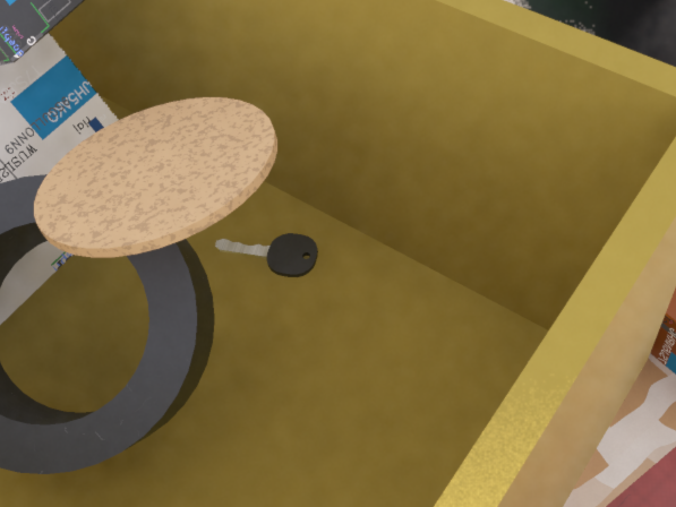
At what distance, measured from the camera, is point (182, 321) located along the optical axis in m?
0.365

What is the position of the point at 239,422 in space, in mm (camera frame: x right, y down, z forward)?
(-44, 75, 433)

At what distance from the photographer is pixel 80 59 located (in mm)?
541

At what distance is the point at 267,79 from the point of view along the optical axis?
17.37 inches

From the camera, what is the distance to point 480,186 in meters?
0.401

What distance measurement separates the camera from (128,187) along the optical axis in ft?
1.131

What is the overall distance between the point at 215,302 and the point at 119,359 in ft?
0.171

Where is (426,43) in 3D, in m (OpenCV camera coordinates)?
(0.033, -0.079, 0.358)

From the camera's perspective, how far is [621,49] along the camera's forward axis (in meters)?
0.319

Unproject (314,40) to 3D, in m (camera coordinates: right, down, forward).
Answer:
(-0.010, -0.089, 0.398)

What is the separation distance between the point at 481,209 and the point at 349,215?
9.1 centimetres

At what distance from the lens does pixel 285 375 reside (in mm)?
445

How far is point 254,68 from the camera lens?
1.448 ft

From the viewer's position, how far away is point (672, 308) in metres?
0.415
